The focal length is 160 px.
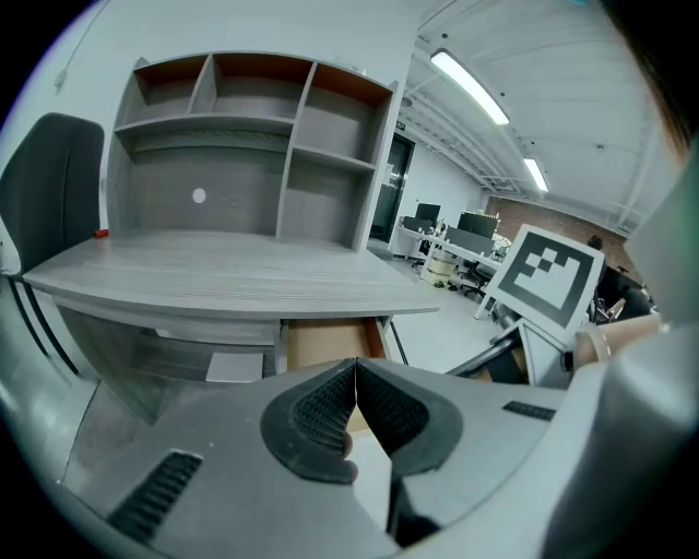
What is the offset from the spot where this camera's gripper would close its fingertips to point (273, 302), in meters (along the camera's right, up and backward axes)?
(-0.110, 0.020, -0.093)

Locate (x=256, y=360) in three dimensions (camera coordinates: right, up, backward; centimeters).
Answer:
(-35.3, -31.1, -52.6)

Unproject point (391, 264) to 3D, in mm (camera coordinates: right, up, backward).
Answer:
(809, 253, -3274)

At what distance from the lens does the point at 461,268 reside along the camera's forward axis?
408.6 cm

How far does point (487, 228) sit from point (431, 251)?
0.998m

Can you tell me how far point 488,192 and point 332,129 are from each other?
18.825ft

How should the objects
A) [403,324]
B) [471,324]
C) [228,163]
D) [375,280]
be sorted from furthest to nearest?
[471,324] → [403,324] → [228,163] → [375,280]

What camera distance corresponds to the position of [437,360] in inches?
42.97

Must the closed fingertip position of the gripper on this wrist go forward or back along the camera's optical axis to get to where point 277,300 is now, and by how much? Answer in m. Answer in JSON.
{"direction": "forward", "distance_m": 0.099}

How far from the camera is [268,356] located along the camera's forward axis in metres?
0.565

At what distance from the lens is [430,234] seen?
2749mm

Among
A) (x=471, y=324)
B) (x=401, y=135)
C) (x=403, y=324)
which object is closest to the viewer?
(x=403, y=324)

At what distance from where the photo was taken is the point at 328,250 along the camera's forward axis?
49.4 centimetres

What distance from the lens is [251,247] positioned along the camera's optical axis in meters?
0.381

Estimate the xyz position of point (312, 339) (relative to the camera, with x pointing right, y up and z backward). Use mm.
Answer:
(-78, -126, -320)

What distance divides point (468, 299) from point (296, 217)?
9.448 ft

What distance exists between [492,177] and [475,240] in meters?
2.890

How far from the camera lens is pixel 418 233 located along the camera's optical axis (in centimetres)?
291.8

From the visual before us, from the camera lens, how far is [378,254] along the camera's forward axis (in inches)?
132.20

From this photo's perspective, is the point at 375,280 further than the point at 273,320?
Yes

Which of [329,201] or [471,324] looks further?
[471,324]

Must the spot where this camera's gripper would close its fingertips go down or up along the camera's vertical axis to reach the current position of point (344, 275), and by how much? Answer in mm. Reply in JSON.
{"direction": "up", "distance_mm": 57}

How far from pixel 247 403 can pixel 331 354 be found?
11.16 inches

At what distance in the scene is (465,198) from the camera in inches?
145.79

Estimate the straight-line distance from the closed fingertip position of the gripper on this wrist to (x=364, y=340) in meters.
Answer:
0.265

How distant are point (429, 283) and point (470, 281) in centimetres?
157.2

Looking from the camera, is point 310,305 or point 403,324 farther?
point 403,324
